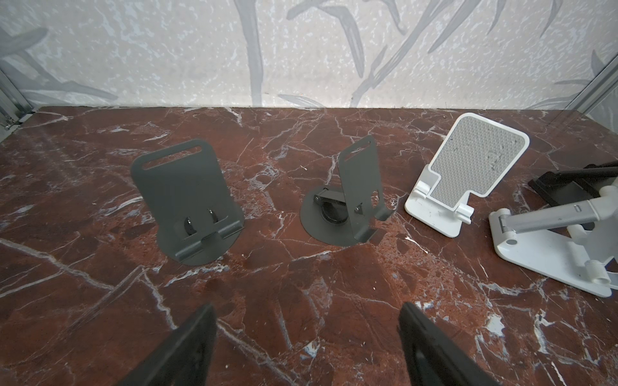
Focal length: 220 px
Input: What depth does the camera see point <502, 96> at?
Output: Close to 20.5 in.
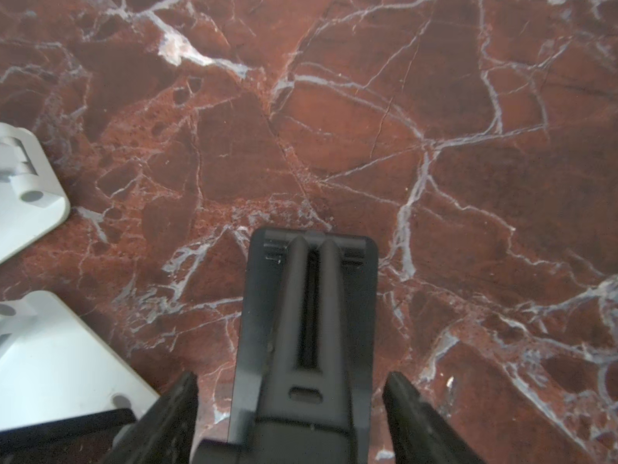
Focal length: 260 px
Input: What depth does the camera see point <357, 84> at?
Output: Close to 7.0 in.
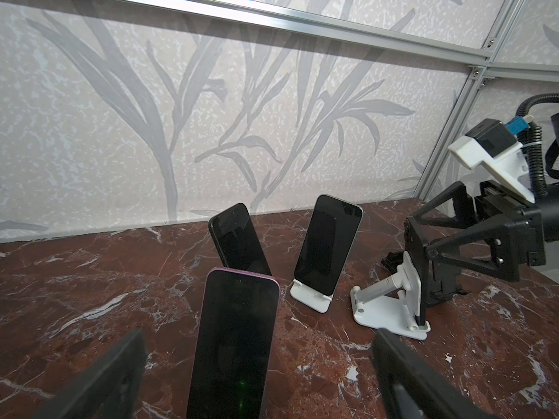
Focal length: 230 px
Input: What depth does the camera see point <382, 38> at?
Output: Close to 20.3 in.
